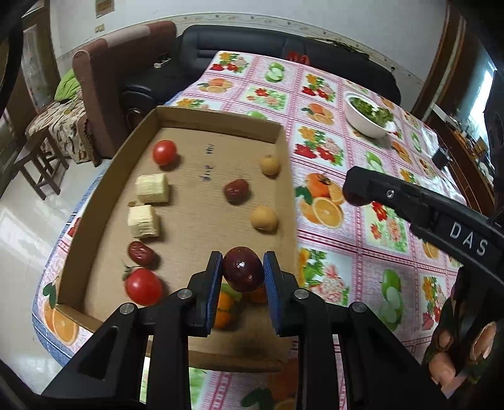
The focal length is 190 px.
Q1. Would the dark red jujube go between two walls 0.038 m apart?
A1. Yes

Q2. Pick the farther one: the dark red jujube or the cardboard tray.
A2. The cardboard tray

